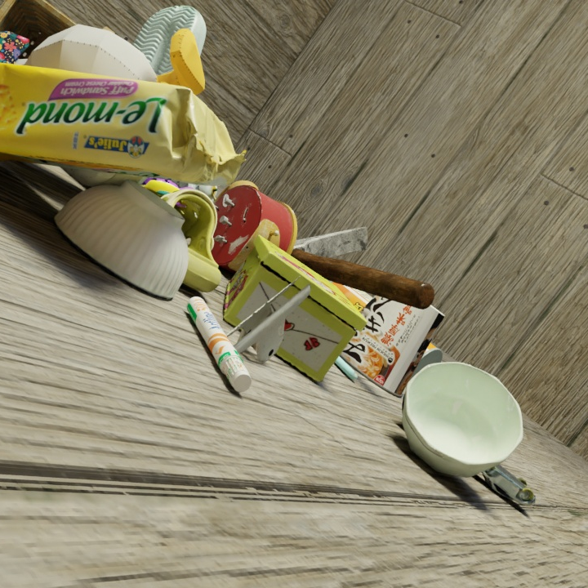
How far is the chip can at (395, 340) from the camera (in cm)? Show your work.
Edges: (337, 286), (443, 313)
True size parallel to the image plane ≈ 17.6 cm
Size in pixels = √((443 − 337)² + (313 − 286)²) = 109 px
Focal length ≈ 750 px
Depth = focal length × true size / size in pixels = 750 × 17.6 / 109 = 121.1 cm
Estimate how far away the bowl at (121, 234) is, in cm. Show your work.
Edges: (65, 203), (184, 279)
True size parallel to the image plane ≈ 11.8 cm
Size in pixels = √((184 − 65)² + (279 − 203)²) = 141 px
Depth = focal length × true size / size in pixels = 750 × 11.8 / 141 = 62.8 cm
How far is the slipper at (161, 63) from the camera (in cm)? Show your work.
Edges: (204, 19), (97, 175)
True size parallel to the image plane ≈ 22.3 cm
Size in pixels = √((204 − 97)² + (175 − 19)²) = 189 px
Depth = focal length × true size / size in pixels = 750 × 22.3 / 189 = 88.5 cm
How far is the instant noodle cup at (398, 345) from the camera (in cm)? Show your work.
Edges: (433, 306), (387, 391)
True size parallel to the image plane ≈ 13.0 cm
Size in pixels = √((433 − 387)² + (391 − 306)²) = 97 px
Depth = focal length × true size / size in pixels = 750 × 13.0 / 97 = 100.5 cm
